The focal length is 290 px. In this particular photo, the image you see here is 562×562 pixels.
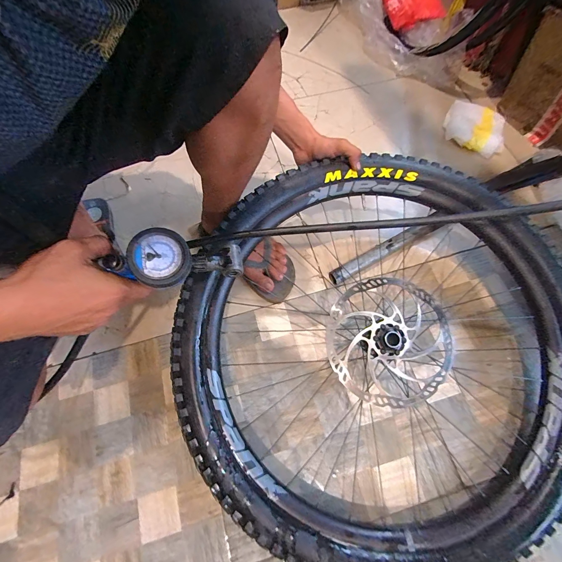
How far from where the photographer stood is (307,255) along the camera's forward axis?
2.131 feet

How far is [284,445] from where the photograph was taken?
50.5 centimetres

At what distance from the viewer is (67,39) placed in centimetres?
19.0

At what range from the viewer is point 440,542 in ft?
1.34

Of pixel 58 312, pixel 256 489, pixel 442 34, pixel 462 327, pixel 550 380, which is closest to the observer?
pixel 58 312

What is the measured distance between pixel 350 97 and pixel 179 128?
707 mm

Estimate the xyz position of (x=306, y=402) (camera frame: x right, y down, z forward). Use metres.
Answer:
(0.048, 0.226, 0.531)

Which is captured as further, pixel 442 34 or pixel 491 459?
pixel 442 34

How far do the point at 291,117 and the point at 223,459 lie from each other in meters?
0.58

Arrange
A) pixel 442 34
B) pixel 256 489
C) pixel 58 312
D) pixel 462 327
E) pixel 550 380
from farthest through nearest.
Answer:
1. pixel 442 34
2. pixel 462 327
3. pixel 550 380
4. pixel 256 489
5. pixel 58 312

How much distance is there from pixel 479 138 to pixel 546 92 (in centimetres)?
17.3

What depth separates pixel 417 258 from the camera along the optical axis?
643 mm

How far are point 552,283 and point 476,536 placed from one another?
41.9 centimetres

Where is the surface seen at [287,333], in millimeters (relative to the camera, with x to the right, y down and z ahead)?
(14, 108, 583)

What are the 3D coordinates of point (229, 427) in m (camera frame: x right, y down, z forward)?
(-0.081, 0.228, 0.443)

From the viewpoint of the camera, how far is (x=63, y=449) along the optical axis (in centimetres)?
51.5

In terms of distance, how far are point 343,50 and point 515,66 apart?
0.55 m

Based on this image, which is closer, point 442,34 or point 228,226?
point 228,226

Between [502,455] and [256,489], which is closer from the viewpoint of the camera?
[256,489]

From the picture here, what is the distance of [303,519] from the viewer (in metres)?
0.41

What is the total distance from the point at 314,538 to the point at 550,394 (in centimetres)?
43.2

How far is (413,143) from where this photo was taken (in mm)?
801

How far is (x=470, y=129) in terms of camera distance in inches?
28.31
